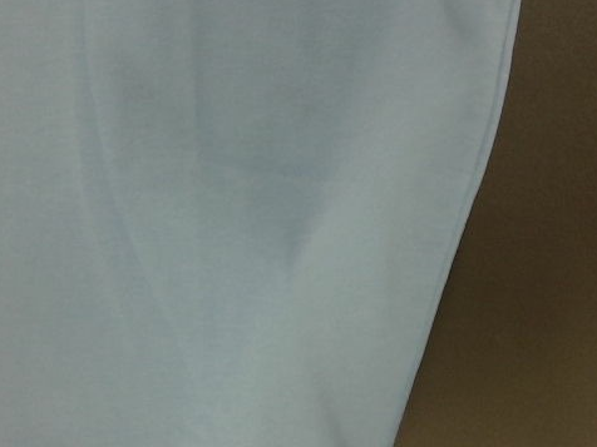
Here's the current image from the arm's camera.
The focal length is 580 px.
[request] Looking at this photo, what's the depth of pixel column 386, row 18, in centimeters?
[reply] About 22.8 cm.
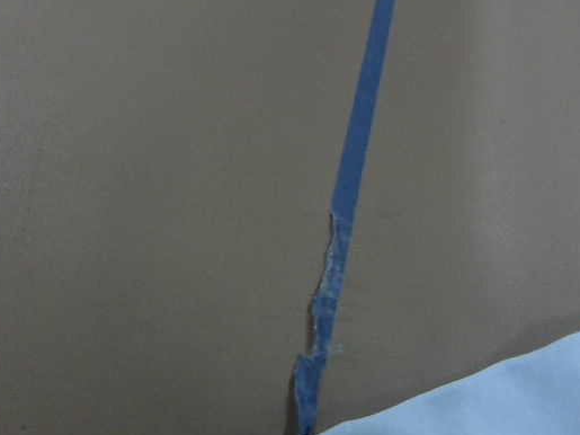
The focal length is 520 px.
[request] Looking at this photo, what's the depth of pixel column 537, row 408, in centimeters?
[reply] About 17.0 cm.
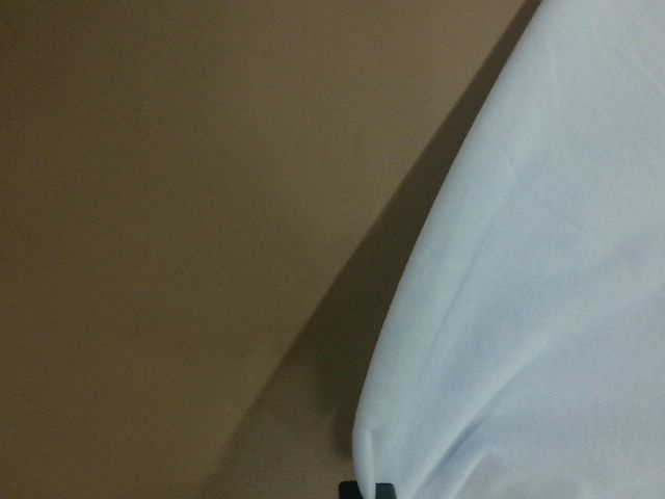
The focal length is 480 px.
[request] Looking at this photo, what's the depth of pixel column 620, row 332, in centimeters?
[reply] About 20.9 cm.
